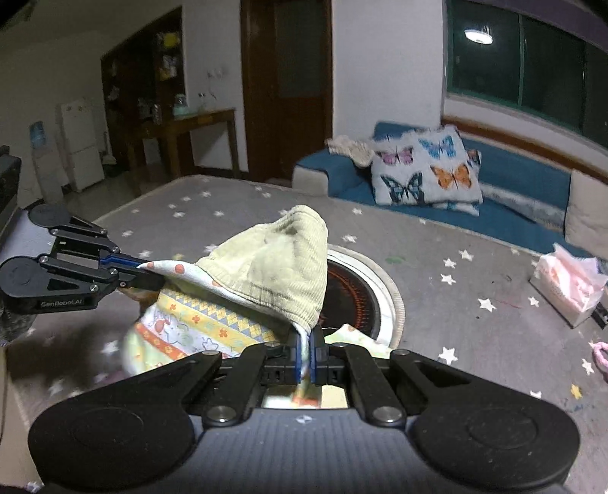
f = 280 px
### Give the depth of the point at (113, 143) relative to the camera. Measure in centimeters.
Roughly 342.7 centimeters

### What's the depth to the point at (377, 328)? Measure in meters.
Roughly 0.315 meters

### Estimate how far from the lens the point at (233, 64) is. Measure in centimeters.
Roughly 199.3 centimeters

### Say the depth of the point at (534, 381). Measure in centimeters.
Roughly 22.2 centimeters

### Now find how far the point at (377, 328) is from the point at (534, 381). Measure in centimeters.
Roughly 20.9 centimeters

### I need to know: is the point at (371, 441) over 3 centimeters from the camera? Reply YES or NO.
YES

